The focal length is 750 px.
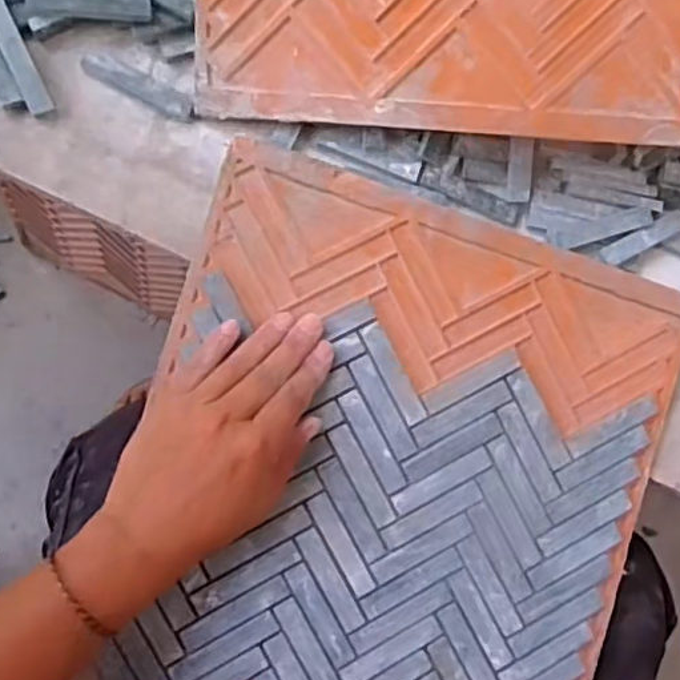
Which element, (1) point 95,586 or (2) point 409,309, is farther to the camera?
(2) point 409,309

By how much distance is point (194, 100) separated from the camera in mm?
447

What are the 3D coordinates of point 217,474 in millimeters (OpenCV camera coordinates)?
(-60, 67, 374)

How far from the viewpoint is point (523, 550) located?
426 mm

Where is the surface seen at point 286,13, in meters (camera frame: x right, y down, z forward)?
(-0.028, -0.179, 0.434)

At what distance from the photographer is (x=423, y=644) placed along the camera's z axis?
0.420 metres

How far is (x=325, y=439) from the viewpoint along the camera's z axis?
427 millimetres

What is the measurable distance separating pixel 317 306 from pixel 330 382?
0.044 meters

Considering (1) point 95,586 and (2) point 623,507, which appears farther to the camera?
(2) point 623,507

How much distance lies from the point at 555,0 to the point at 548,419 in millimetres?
232

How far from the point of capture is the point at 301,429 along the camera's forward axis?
41.1 centimetres

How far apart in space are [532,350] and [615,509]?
0.106 metres

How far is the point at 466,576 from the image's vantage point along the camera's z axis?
424 mm

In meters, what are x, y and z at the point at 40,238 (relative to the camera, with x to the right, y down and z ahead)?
(-0.298, -0.099, 0.797)

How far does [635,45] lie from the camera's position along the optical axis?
41.0 cm

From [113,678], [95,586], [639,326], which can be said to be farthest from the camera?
[639,326]

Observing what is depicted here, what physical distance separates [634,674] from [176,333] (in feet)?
1.178

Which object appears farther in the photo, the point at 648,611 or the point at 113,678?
the point at 648,611

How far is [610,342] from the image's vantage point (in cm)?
44.3

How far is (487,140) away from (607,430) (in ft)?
0.617

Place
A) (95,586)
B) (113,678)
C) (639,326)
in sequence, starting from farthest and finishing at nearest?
(639,326) > (113,678) > (95,586)

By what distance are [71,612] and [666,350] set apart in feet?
1.163

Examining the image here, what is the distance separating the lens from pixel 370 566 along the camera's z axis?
42.1 cm
